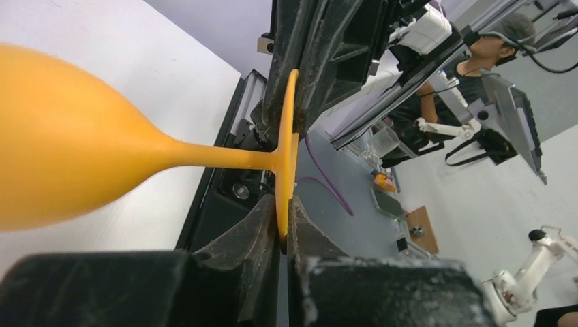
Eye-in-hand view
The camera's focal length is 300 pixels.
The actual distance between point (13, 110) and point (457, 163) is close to 290 centimetres.
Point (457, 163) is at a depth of 256 centimetres.
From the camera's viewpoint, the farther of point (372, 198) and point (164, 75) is point (372, 198).
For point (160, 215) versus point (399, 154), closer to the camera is point (160, 215).
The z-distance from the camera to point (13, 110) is 9 centimetres.
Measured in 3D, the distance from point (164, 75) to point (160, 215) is 27 centimetres.
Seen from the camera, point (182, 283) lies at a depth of 3 centimetres.
